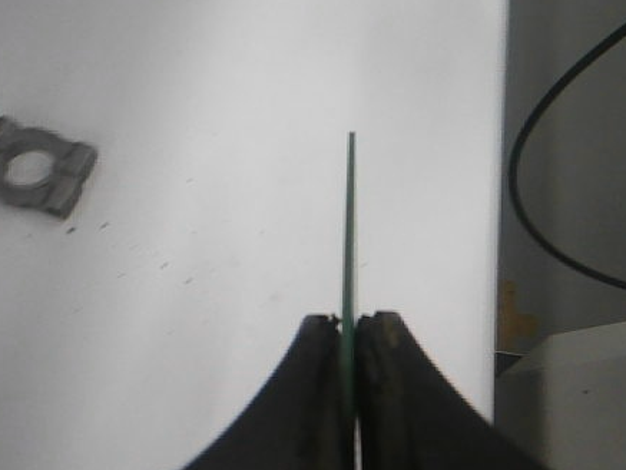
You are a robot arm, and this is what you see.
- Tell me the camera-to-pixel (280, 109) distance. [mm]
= 395
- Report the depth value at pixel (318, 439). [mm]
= 80
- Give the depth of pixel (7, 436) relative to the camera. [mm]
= 305
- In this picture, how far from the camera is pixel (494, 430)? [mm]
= 79
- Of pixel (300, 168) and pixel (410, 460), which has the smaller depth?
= pixel (410, 460)
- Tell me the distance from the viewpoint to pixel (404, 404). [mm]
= 86
